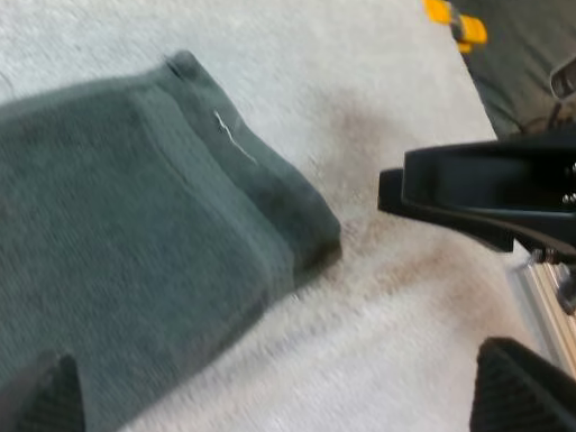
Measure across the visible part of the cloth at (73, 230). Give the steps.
True size: about 14.5 cm
Edge pixels: (34, 98), (130, 418)
Apparent size = sqrt((130 - 34)^2 + (418 - 98)^2) = 334 px
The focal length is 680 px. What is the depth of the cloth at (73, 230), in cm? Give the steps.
Depth = focal length * true size / apparent size = 680 * 14.5 / 334 = 29.5 cm
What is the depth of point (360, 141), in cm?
47.4
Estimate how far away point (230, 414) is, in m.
0.315
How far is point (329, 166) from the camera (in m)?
0.440
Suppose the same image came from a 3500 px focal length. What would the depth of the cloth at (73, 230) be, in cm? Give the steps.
Depth = focal length * true size / apparent size = 3500 * 14.5 / 334 = 151.9 cm
